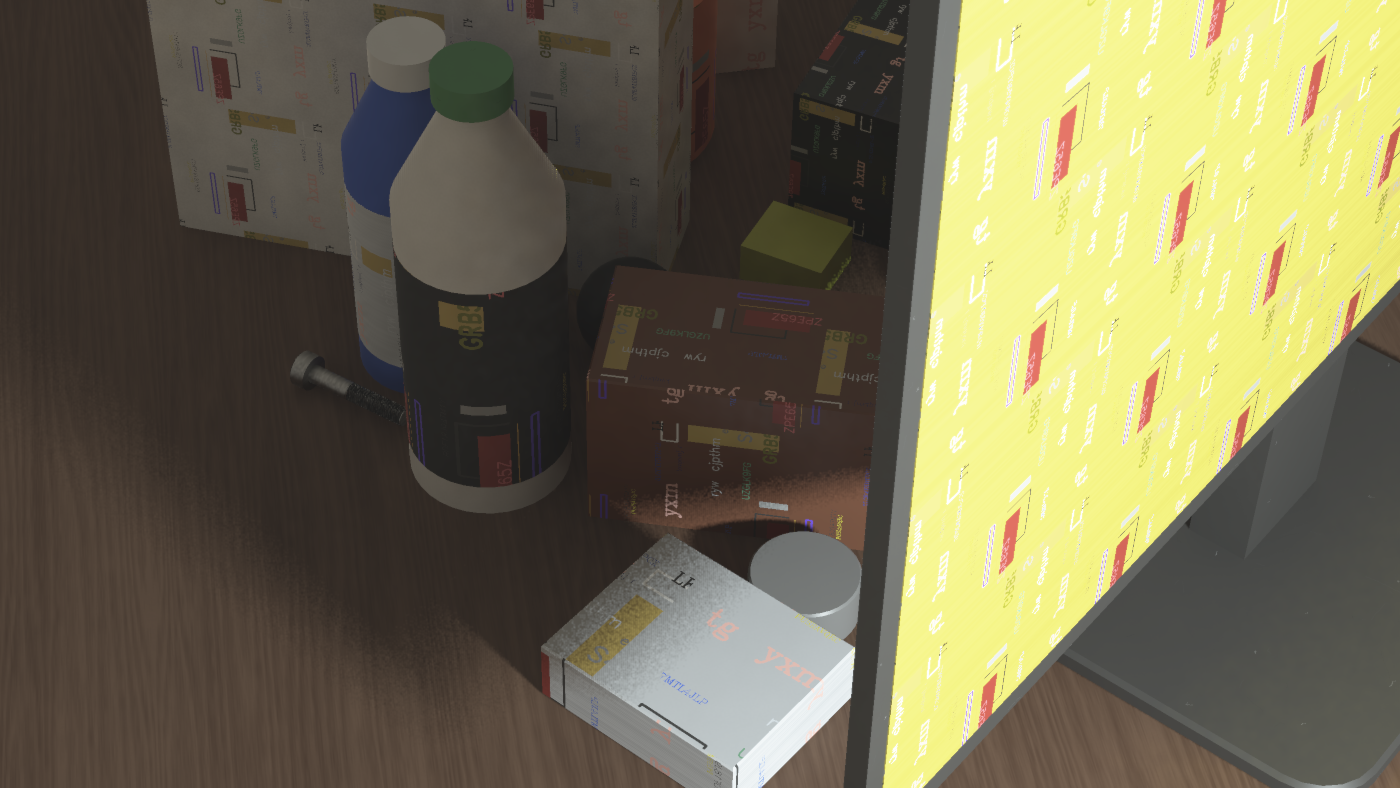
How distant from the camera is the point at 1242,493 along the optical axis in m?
1.089

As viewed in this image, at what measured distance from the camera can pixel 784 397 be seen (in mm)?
1073

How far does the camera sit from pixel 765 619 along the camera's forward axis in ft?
3.477

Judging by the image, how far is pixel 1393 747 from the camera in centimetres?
104.7

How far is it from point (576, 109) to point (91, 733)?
0.311 m

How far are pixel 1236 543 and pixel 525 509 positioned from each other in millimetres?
278

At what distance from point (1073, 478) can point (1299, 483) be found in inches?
10.98

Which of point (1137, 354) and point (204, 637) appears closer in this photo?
point (1137, 354)

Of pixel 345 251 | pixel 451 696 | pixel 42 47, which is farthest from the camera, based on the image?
pixel 42 47

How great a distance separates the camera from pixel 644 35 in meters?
1.114

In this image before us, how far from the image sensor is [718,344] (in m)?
1.093

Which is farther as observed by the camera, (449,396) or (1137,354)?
(449,396)

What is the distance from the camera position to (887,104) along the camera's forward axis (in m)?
1.204

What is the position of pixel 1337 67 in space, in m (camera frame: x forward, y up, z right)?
(0.891, 0.101, 0.198)

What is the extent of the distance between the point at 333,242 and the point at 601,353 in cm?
19.5

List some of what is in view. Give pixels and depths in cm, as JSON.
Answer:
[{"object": "cylinder", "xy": [811, 578], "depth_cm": 108.4}]

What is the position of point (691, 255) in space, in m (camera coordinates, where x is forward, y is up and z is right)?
(1.242, 0.060, -0.004)

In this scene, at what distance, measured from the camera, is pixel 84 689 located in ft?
3.503
